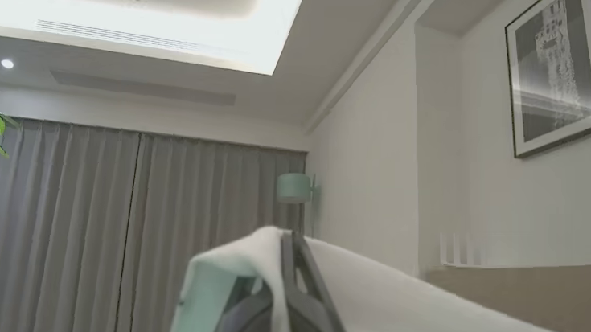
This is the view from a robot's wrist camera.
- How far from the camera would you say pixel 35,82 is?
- 3.3m or so.
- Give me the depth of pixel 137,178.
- 3.4m.
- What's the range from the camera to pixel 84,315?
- Looks like 3.0m.
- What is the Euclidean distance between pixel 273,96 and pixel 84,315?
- About 2.4m, straight-line.
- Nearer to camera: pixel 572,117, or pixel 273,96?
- It's pixel 572,117.
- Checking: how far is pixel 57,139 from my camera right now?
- About 3.3m.
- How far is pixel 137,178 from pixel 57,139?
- About 0.8m.
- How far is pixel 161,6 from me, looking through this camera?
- Maybe 2.6m.
